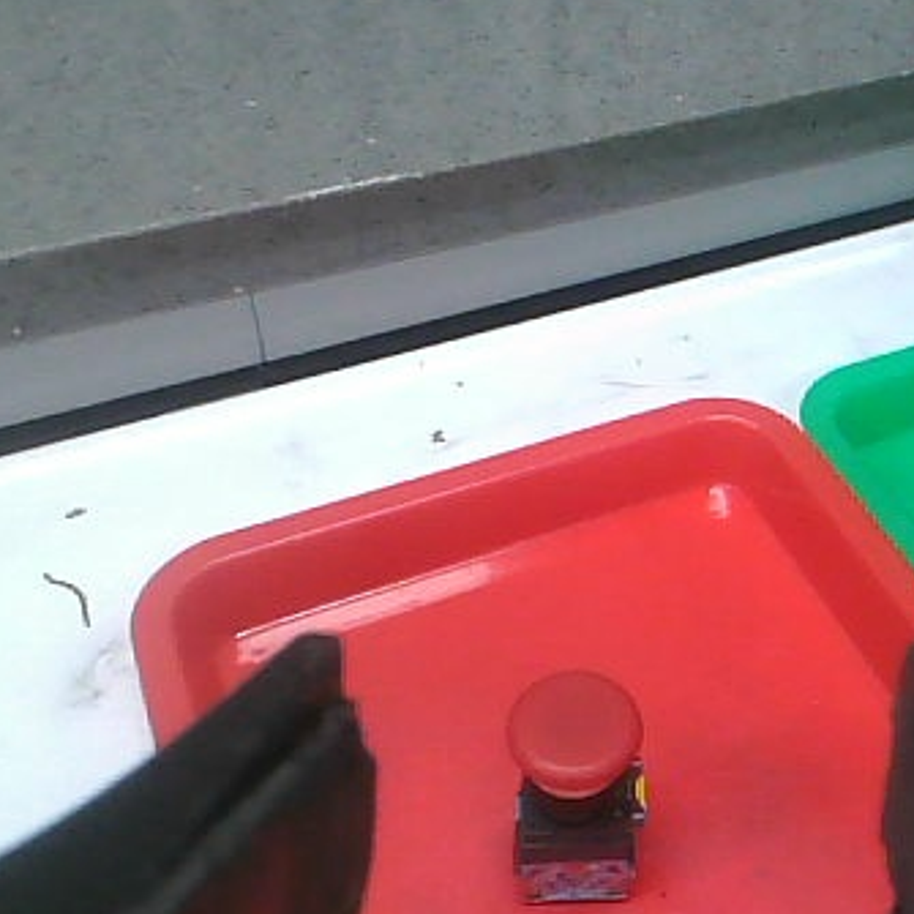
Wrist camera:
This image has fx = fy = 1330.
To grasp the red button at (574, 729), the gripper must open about 3.6 cm.
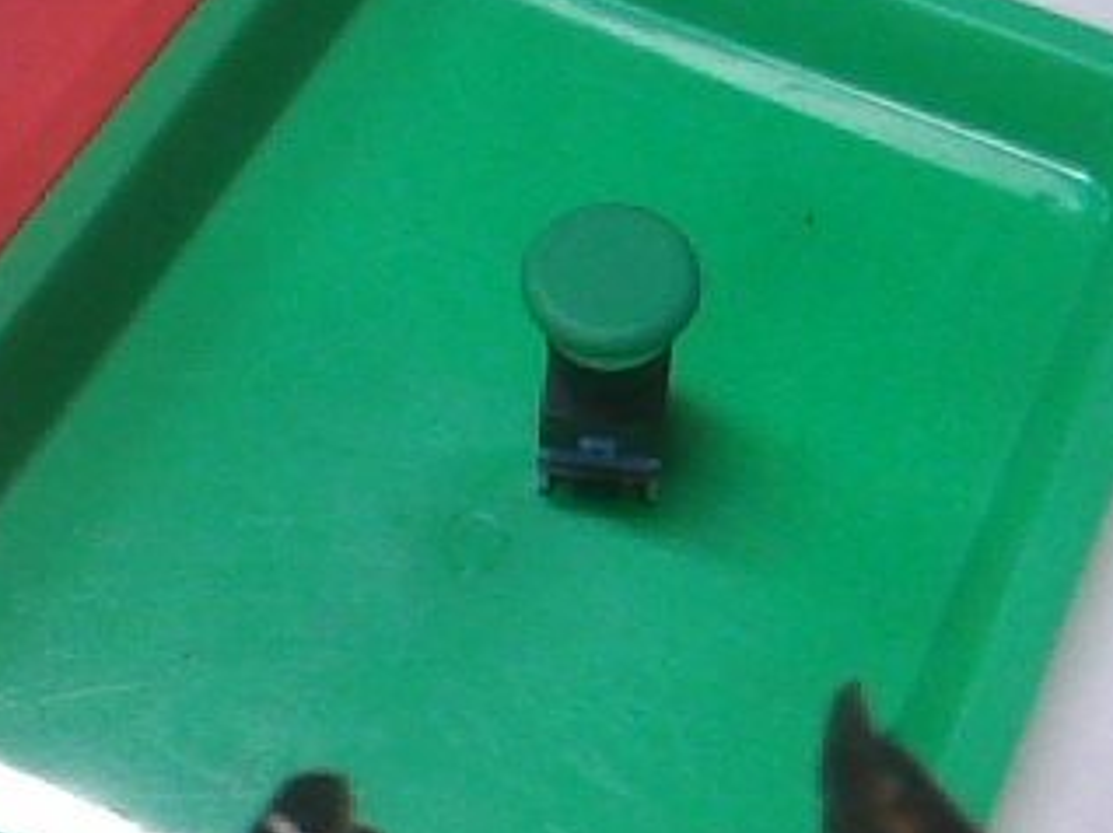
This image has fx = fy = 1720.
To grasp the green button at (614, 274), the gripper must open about 3.6 cm.
